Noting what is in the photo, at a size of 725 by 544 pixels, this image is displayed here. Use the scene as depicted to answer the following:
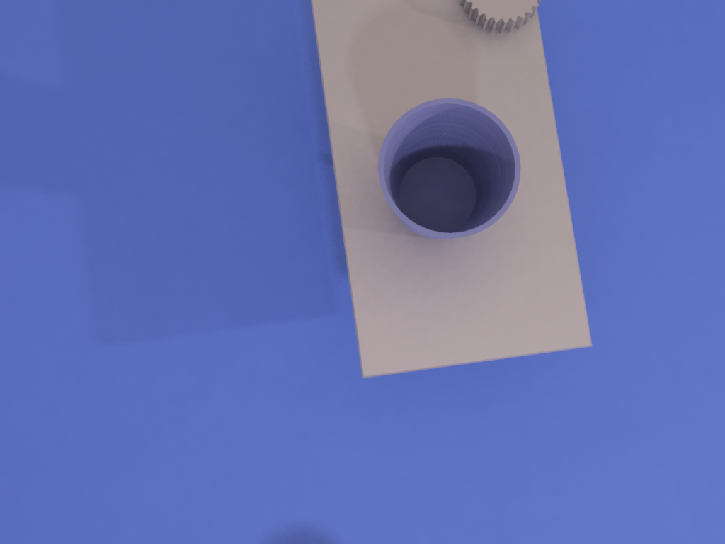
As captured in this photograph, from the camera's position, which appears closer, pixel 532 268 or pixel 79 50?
pixel 532 268

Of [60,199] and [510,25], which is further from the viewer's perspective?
[60,199]

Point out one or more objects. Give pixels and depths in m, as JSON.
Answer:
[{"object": "cup", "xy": [449, 168], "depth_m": 0.589}]

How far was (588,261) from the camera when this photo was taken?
26.62 inches

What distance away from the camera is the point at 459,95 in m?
0.599

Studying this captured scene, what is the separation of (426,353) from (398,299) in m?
0.038

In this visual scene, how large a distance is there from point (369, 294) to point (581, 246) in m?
0.183

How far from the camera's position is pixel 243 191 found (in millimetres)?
681

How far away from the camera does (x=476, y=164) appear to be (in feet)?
1.870

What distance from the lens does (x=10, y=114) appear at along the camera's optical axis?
686mm

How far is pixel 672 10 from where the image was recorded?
0.697 m

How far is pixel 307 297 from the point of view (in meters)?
0.673

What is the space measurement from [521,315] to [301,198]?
0.627 feet

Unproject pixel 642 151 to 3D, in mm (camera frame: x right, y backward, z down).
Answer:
(205, -685, -88)

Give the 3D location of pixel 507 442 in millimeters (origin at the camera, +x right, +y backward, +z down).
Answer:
(103, -662, 121)

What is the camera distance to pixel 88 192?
26.78 inches

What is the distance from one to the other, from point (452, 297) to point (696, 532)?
0.254 metres
